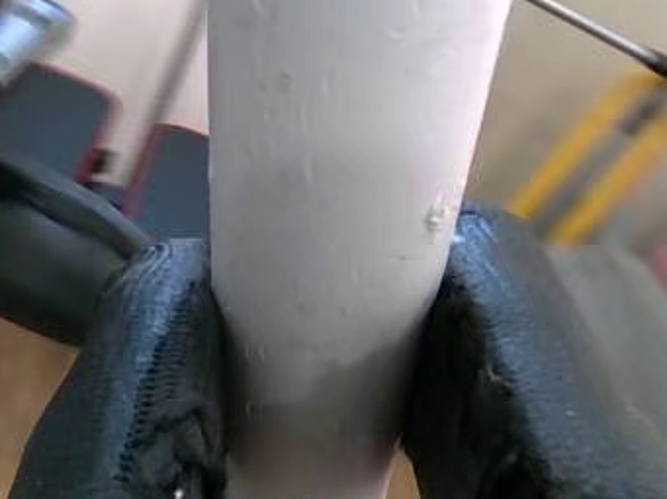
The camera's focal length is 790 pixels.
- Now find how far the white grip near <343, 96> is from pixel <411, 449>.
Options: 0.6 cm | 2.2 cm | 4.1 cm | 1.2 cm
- 4.1 cm
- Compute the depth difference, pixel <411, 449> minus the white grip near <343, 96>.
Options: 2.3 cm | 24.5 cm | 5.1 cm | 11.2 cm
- 2.3 cm
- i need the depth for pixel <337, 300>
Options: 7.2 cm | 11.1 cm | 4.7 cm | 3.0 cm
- 7.2 cm
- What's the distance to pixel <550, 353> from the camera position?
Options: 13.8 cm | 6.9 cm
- 6.9 cm
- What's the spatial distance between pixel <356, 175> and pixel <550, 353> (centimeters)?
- 2.2 cm
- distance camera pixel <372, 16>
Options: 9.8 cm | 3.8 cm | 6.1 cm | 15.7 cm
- 6.1 cm
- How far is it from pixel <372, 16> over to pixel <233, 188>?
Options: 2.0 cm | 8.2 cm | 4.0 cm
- 2.0 cm
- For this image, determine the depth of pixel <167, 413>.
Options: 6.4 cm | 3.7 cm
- 6.4 cm
